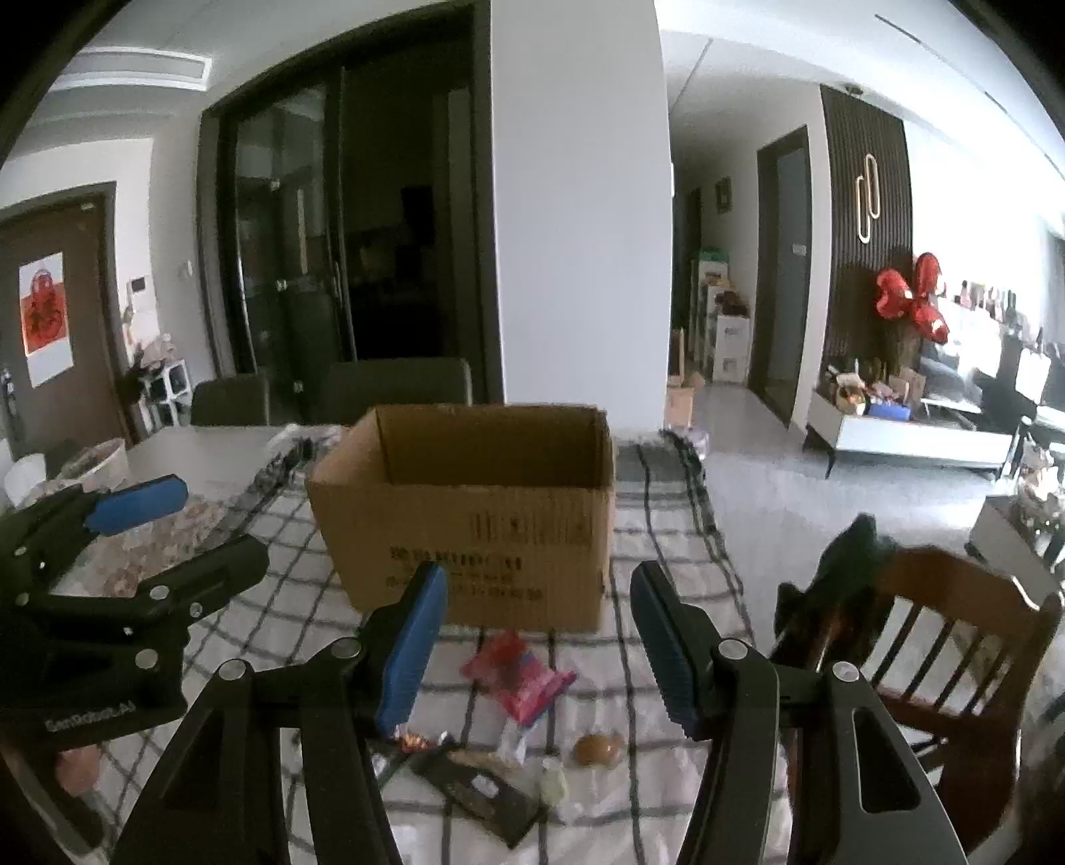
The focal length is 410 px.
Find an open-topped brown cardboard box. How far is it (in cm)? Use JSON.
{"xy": [466, 526], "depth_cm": 27.5}
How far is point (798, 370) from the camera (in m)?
2.259
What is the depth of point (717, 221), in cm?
353.2
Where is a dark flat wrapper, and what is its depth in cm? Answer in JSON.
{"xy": [480, 794], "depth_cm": 19.5}
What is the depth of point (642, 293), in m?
1.280
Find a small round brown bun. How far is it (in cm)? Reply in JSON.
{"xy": [598, 748], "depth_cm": 22.2}
